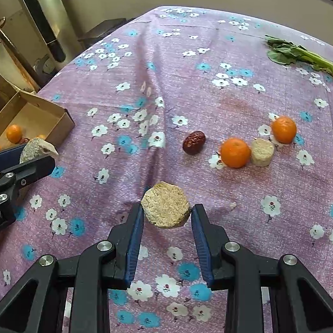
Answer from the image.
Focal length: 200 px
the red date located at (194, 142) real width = 2.4 centimetres.
